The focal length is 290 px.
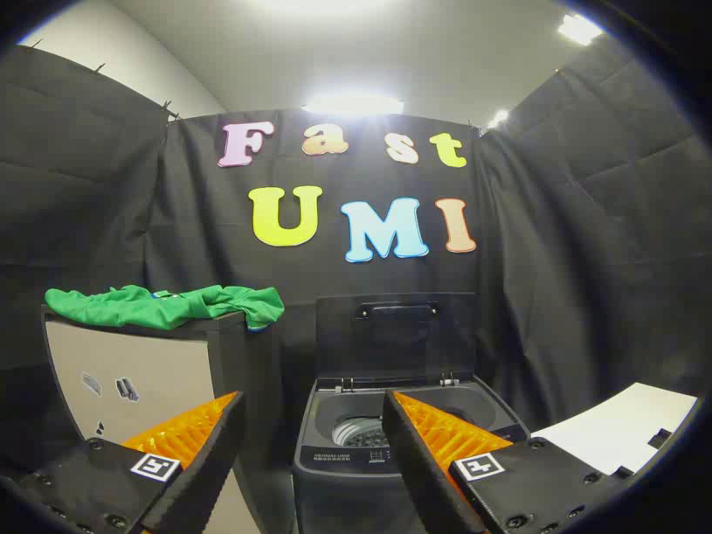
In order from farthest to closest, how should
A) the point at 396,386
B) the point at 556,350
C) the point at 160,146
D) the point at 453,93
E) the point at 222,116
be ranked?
1. the point at 453,93
2. the point at 222,116
3. the point at 160,146
4. the point at 556,350
5. the point at 396,386

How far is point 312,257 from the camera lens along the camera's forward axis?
1.142 m

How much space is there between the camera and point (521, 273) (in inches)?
42.93

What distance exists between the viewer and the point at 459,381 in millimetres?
550

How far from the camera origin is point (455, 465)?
65mm

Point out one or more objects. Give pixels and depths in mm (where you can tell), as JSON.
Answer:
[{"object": "beige cabinet", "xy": [148, 385]}, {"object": "drum", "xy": [358, 433], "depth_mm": 471}, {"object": "white flat board", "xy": [619, 433]}, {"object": "green garment", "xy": [164, 306]}]

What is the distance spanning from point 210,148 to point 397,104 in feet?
7.749

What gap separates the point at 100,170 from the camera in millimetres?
666

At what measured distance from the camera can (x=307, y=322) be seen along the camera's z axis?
106.8 centimetres

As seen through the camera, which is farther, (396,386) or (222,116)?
(222,116)

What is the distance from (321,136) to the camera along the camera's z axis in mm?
1285

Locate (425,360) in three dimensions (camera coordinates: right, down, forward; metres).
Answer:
(0.152, 0.221, 0.559)

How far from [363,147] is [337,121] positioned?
0.244 meters

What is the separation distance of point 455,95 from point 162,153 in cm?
277.0

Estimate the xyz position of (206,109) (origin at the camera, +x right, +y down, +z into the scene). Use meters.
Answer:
(-1.428, -1.884, 2.189)

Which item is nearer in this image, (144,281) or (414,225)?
(144,281)

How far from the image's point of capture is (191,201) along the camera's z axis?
3.361 feet

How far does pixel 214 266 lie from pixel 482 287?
1155 mm
